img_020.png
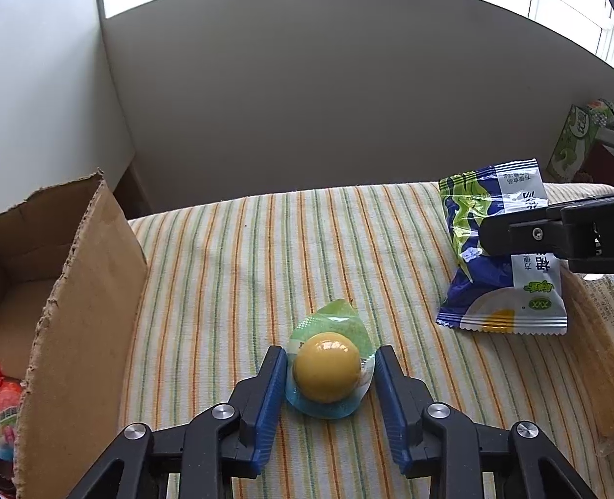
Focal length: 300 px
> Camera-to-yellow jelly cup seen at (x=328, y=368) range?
about 97 millimetres
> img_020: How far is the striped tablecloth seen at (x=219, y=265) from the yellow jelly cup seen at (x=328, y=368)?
about 87 millimetres
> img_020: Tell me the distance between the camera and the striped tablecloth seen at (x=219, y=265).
about 157 millimetres
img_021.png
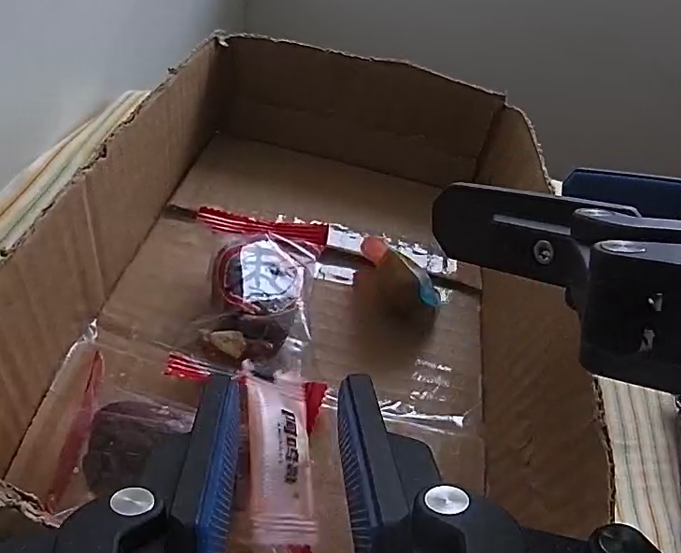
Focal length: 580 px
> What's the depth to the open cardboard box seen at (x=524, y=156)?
about 260 millimetres
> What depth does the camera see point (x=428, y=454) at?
about 96 millimetres
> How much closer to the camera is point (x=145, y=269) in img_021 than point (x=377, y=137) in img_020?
386 millimetres
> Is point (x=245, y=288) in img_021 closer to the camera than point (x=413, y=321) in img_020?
no
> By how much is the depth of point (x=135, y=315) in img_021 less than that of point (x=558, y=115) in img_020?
346 millimetres
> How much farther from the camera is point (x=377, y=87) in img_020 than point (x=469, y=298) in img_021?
272 millimetres
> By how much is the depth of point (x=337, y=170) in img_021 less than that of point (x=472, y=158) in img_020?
359 millimetres
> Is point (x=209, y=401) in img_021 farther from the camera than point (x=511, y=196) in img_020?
no
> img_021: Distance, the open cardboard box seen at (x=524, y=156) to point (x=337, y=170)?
about 102 millimetres
